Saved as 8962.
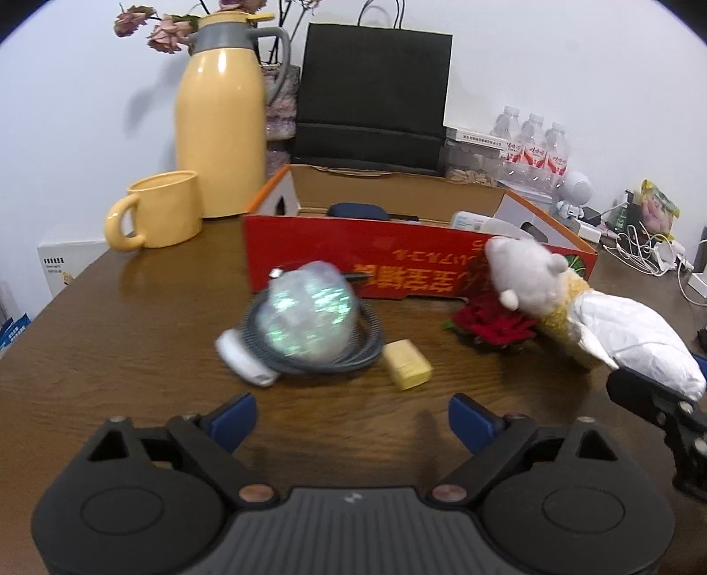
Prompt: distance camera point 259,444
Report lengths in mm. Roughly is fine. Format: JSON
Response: {"answer_mm": 158}

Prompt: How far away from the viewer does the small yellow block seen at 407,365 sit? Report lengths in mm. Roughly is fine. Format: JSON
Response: {"answer_mm": 199}

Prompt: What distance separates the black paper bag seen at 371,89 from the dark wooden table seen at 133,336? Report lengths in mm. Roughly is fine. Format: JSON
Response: {"answer_mm": 510}

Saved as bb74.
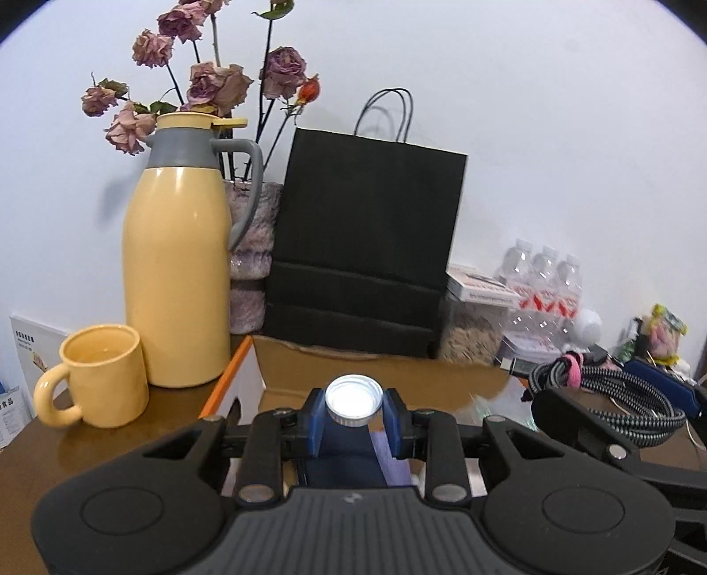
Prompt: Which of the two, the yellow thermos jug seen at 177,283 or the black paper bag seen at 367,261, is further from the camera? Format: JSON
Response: {"answer": "black paper bag"}

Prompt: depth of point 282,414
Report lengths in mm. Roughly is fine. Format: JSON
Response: {"answer_mm": 103}

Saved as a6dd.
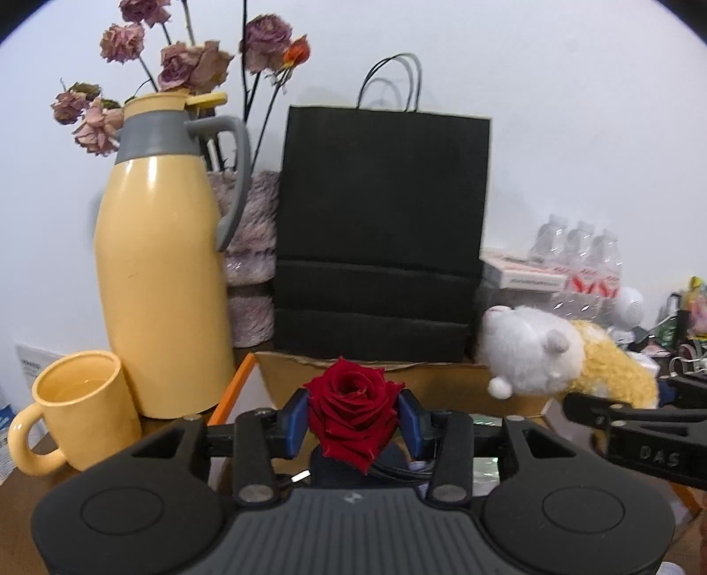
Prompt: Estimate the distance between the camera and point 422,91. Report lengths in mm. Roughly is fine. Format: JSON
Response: {"answer_mm": 403}

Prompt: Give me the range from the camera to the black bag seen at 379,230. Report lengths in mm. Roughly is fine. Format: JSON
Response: {"answer_mm": 380}

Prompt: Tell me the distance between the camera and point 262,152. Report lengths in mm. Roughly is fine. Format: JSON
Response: {"answer_mm": 444}

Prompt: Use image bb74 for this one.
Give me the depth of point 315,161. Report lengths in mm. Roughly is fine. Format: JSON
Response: {"answer_mm": 421}

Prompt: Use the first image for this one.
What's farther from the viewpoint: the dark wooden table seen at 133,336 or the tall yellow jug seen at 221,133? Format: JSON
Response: {"answer": "tall yellow jug"}

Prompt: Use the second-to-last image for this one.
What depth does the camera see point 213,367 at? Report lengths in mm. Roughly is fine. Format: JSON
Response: {"answer_mm": 371}

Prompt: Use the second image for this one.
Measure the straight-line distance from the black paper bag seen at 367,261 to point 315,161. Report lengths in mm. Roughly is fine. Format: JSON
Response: {"answer_mm": 162}

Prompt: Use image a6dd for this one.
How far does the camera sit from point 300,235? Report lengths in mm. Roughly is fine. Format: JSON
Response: {"answer_mm": 389}

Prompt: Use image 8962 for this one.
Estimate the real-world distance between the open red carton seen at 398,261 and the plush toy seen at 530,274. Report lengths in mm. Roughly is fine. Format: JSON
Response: {"answer_mm": 103}

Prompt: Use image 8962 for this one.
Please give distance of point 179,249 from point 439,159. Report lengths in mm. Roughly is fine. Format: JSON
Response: {"answer_mm": 453}

